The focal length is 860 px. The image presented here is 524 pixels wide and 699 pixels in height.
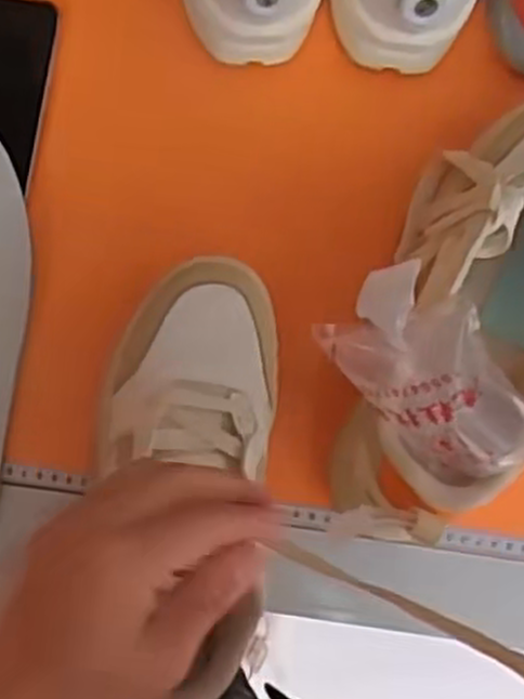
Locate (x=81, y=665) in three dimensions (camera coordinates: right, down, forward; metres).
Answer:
(-0.063, 0.113, 0.290)

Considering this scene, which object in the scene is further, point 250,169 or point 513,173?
point 250,169

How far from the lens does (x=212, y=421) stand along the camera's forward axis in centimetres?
48.4

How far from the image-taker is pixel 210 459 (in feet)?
1.561

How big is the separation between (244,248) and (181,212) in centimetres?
4.8

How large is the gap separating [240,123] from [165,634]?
1.253ft

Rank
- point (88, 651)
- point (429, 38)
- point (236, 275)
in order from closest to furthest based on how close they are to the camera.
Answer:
point (88, 651) < point (236, 275) < point (429, 38)

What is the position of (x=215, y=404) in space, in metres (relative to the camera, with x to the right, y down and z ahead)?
(-0.026, 0.031, 0.488)

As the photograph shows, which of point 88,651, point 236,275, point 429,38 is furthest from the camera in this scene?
point 429,38

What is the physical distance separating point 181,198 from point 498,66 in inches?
8.60

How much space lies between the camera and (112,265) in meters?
0.577

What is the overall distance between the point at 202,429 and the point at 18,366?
0.140 m

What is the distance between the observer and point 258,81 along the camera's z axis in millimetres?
596

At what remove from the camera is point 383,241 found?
23.50 inches

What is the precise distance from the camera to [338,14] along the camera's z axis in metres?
0.595

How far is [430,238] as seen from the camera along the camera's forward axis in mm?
550

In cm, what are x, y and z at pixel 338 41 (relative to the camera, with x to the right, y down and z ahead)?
(4.5, -19.4, 60.2)

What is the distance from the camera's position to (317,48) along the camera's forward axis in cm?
60.2

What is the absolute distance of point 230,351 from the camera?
1.656 ft

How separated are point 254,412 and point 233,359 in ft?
0.109

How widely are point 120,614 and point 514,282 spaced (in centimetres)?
36.5

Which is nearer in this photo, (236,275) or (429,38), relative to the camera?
(236,275)
